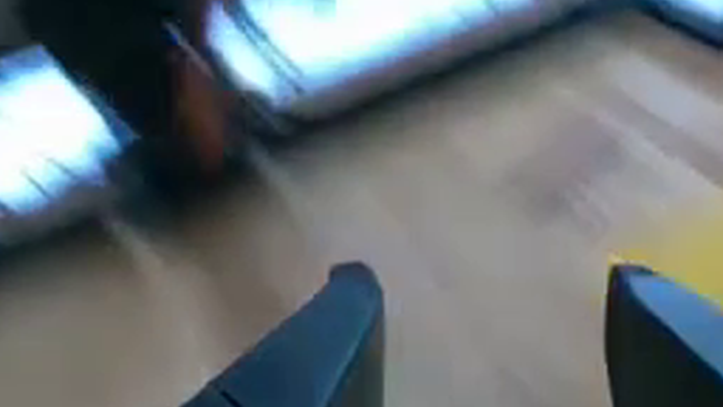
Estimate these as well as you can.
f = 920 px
[INFO] depth margin the surface at (x=49, y=250) over the surface at (x=374, y=371): 55.8 cm
[INFO] depth separation the surface at (x=441, y=374) to the surface at (x=142, y=292): 13.6 cm
[INFO] the surface at (x=447, y=377) ↔ the surface at (x=142, y=292) distance: 22.2 cm
[INFO] point-to-point distance the surface at (x=433, y=284)–the surface at (x=546, y=275): 6.1 cm
[INFO] distance from camera to the surface at (x=433, y=284): 49.0 cm
[INFO] the surface at (x=447, y=377) observed depth: 42.8 cm
[INFO] the surface at (x=546, y=275) distance from viewpoint: 46.6 cm
